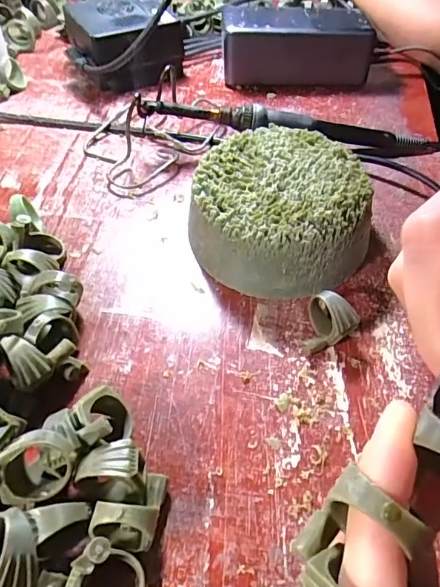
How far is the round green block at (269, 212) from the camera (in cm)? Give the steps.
Edges: (189, 212), (372, 212)
Actual span ~ 10.8 cm
Apparent span = 372 - 189 = 183 px
Focal length ~ 460 px
Depth = focal length * actual span / apparent span = 460 * 10.8 / 183 = 27.1 cm
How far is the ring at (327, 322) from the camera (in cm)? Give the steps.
Edges: (324, 290), (324, 349)
Actual span ~ 3.0 cm
Apparent span = 349 - 290 = 59 px
Depth = focal length * actual span / apparent span = 460 * 3.0 / 59 = 23.4 cm
